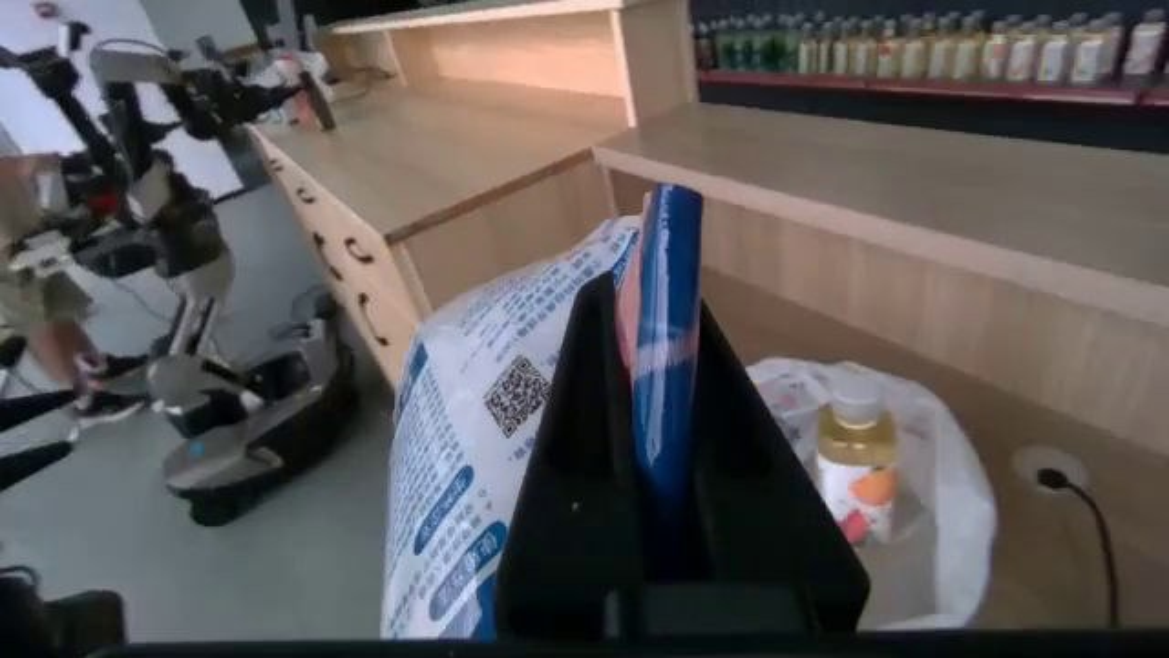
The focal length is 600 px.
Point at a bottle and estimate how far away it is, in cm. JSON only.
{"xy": [853, 421], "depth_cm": 46.7}
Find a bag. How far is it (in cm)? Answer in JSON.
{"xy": [926, 569], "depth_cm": 47.0}
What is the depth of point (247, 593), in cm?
155.5
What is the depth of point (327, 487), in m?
1.808
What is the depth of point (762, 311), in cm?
88.2
